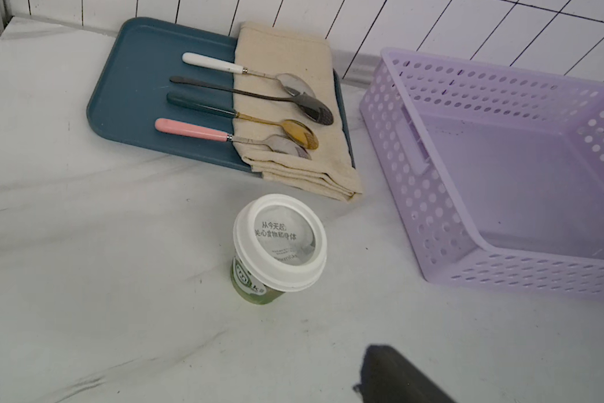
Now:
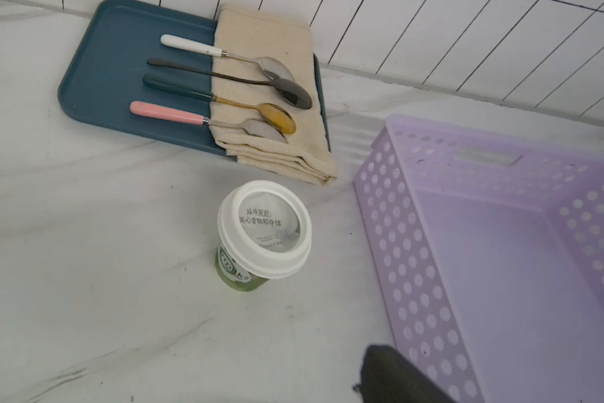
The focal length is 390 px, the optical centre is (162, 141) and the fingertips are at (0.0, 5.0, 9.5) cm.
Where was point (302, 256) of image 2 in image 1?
[318, 270]
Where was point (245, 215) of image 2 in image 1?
[260, 228]
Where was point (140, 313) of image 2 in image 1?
[156, 323]
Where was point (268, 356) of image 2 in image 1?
[282, 369]
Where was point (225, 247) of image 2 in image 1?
[241, 260]
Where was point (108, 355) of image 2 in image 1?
[125, 364]
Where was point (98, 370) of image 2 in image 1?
[115, 379]
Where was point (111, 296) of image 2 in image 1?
[128, 306]
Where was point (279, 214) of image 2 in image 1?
[294, 227]
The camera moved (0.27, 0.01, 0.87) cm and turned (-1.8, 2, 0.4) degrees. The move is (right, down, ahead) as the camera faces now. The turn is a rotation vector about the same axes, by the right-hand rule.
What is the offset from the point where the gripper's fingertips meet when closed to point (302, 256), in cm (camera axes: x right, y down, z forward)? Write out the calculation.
In image 1: (318, 270)
Lens distortion: small
With the camera's turn undone = (318, 270) rotated by (1.8, -2, -0.4) degrees = (302, 254)
Parallax in y = 254 - 256 = -2 px, too small to triangulate
Depth by eye ≈ 27.7 cm
Right of the camera ≈ 9.9 cm
Down from the camera ≈ 7.7 cm
From the fingertips = (right, down, depth) - fingertips = (9.9, 7.7, 27.7) - (0.0, 5.0, 9.5) = (9.9, 2.7, 18.2) cm
Between the fingers? no
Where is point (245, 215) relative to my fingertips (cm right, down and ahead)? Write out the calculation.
In image 1: (260, 228)
Lens distortion: small
With the camera's turn undone = (260, 228) rotated by (1.8, -2, -0.4) degrees = (246, 214)
Parallax in x = 246 - 245 = 1 px, too small to triangulate
Depth by eye ≈ 30.6 cm
Right of the camera ≈ 6.5 cm
Down from the camera ≈ 5.4 cm
From the fingertips = (right, down, depth) - fingertips = (6.5, 5.4, 30.6) - (0.0, 5.0, 9.5) = (6.5, 0.4, 21.1) cm
Between the fingers? no
